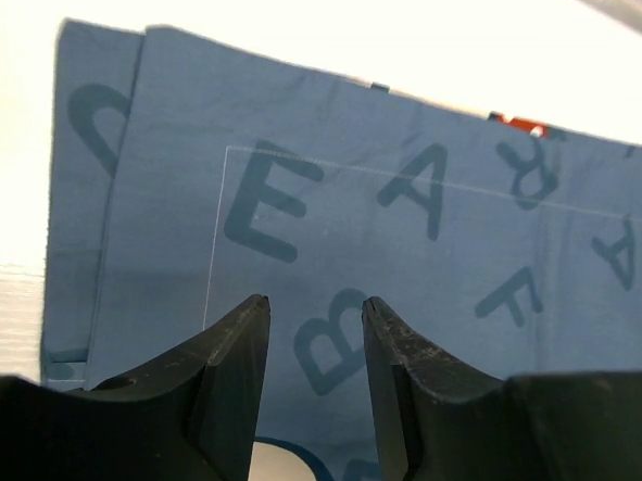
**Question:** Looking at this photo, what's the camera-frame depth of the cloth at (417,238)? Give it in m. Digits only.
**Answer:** 0.263

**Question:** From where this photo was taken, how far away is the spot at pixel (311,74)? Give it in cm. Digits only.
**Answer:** 24.0

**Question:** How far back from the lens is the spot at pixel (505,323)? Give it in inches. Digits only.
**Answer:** 11.3

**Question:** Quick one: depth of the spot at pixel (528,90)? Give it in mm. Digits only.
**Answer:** 301

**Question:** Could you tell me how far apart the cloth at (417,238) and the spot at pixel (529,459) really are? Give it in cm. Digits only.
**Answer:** 23.5

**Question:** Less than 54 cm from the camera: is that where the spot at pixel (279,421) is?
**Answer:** yes

